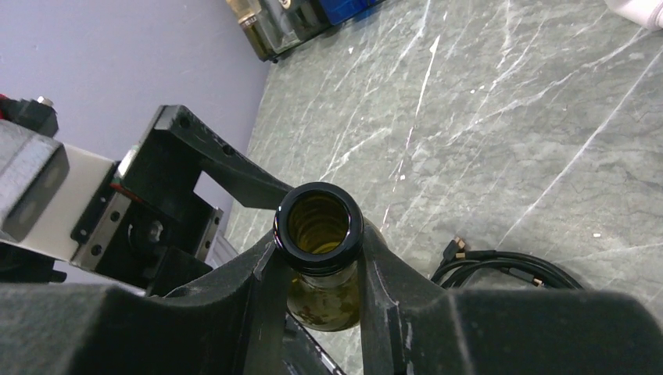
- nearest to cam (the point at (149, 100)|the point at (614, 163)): point at (614, 163)
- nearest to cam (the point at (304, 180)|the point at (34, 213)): point at (34, 213)
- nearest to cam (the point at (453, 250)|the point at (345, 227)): point at (345, 227)
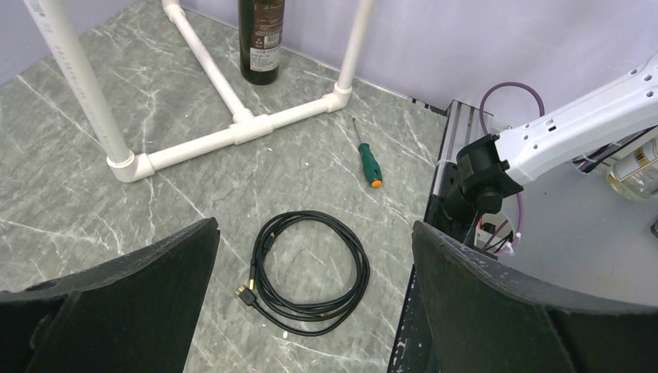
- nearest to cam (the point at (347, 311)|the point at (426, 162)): point at (347, 311)
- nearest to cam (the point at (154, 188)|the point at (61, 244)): point at (61, 244)
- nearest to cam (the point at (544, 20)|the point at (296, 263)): point at (296, 263)
